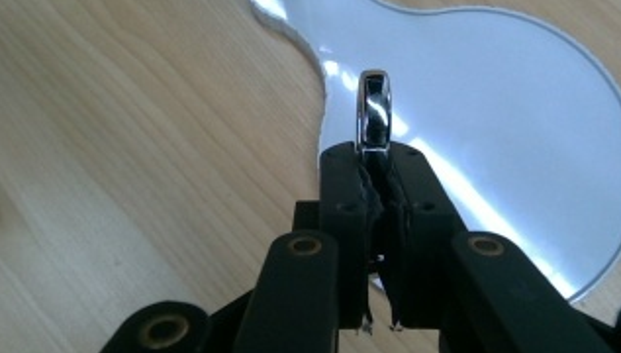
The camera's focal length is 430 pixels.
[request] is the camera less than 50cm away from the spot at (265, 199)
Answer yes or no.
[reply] Yes.
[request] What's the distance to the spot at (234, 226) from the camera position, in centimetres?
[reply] 23.8
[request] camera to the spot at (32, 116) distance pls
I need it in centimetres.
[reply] 25.5
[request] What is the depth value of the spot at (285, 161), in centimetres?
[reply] 24.0
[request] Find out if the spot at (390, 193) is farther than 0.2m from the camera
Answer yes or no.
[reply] No.
